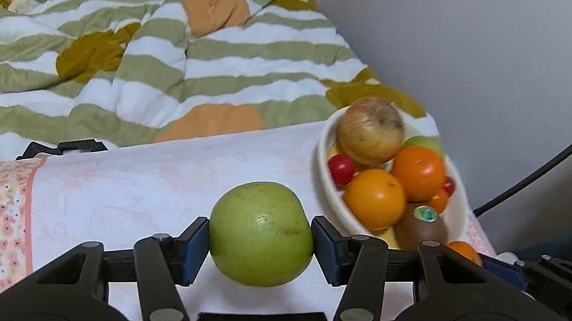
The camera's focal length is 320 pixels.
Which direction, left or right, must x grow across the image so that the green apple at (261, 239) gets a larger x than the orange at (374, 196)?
left
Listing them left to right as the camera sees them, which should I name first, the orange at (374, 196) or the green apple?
the green apple
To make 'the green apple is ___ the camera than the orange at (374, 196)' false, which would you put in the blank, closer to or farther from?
farther from
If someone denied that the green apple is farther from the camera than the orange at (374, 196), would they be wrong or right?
right
